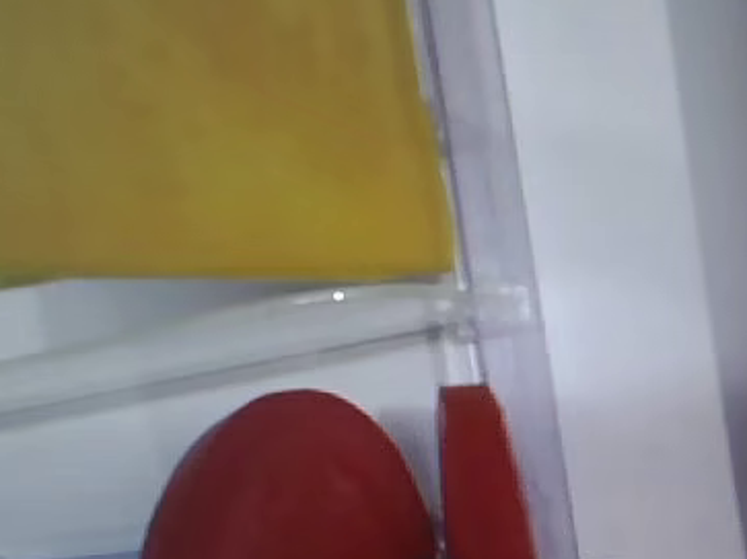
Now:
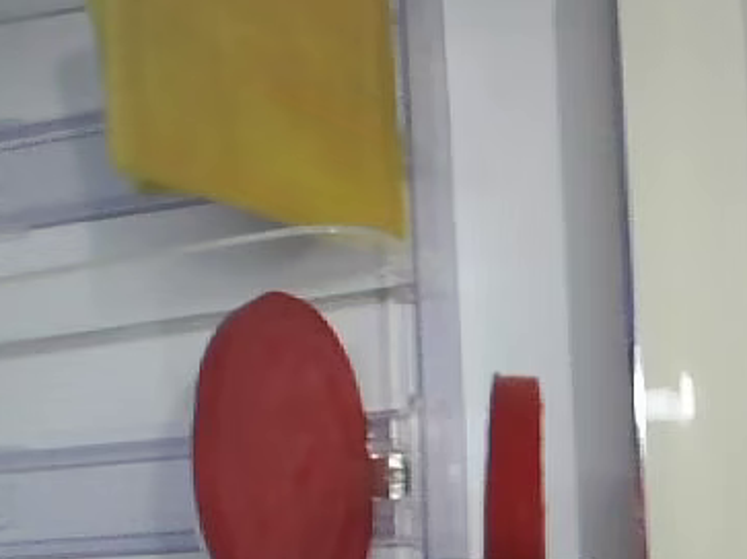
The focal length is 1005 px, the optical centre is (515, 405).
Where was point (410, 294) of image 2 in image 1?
[470, 331]
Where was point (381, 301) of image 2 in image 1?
[432, 342]
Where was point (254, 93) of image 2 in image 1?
[187, 81]
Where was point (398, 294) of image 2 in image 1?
[454, 333]
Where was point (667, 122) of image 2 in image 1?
out of view
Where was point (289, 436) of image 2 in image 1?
out of view
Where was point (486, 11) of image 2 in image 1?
out of view
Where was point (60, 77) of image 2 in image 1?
out of view
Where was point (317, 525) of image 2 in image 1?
out of view
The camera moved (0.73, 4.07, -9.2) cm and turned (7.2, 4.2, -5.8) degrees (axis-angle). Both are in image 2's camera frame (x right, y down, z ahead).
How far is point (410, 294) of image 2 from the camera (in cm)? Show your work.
Match in image 1: (470, 331)
Lens distortion: small
Without the rotation = (470, 331) rotated by (-7.2, -4.2, 5.8) degrees = (397, 449)
Shift in y = 449 - 294 = 155 px
Pixels from centre = 449 - 405 = 44 px
Depth = (focal length × move down - pixels from centre × move ahead) / shift = (1005 × 4.07 - 44 × (-9.2)) / 155 = (4090.35 - (-404.8)) / 155 = 4495.15 / 155 = 29.0 cm
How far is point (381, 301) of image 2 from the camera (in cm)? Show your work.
Match in image 1: (432, 342)
Lens distortion: small
Without the rotation = (432, 342) rotated by (-7.2, -4.2, 5.8) degrees = (358, 456)
Shift in y = 456 - 301 = 155 px
Pixels from centre = 456 - 405 = 51 px
Depth = (focal length × move down - pixels from centre × move ahead) / shift = (1005 × 4.07 - 51 × (-9.2)) / 155 = (4090.35 - (-469.2)) / 155 = 4559.55 / 155 = 29.4 cm
